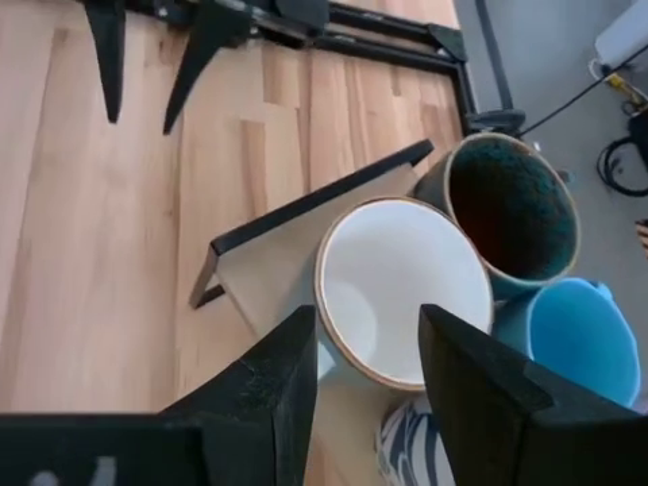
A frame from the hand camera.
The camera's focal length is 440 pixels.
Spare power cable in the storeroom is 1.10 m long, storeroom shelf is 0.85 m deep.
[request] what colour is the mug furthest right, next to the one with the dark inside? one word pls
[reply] Blue
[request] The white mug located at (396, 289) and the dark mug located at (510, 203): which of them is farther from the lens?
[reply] The dark mug.
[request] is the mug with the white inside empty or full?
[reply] Empty
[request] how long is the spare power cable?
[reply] 1.10 m
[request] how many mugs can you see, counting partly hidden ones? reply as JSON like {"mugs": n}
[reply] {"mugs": 4}
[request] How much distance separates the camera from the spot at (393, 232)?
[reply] About 219 millimetres.
